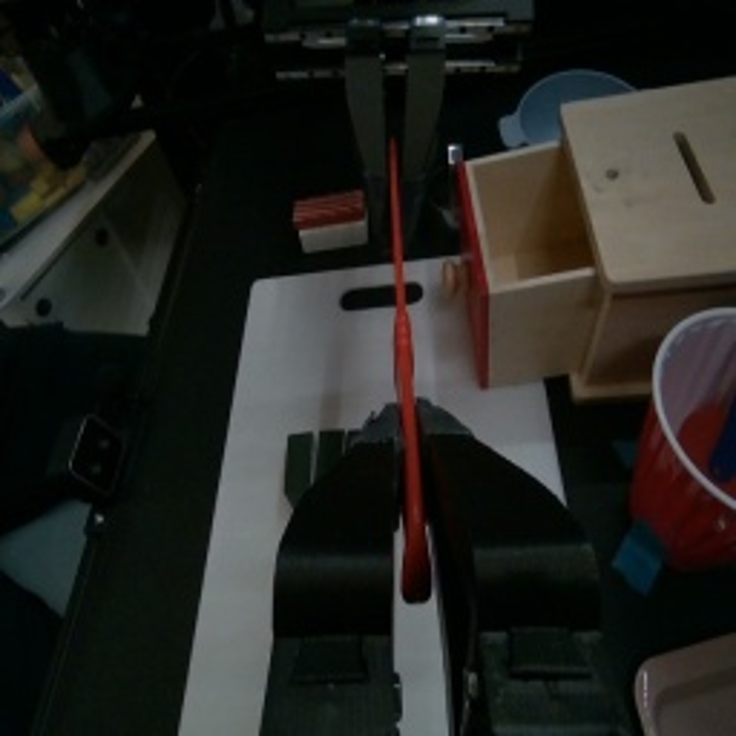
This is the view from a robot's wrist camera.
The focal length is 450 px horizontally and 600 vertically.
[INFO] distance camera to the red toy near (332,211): 43.5 cm
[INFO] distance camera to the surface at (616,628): 27.6 cm
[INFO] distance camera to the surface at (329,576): 7.2 cm
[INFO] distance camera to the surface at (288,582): 7.1 cm
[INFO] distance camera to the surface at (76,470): 33.8 cm
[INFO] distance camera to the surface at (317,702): 6.6 cm
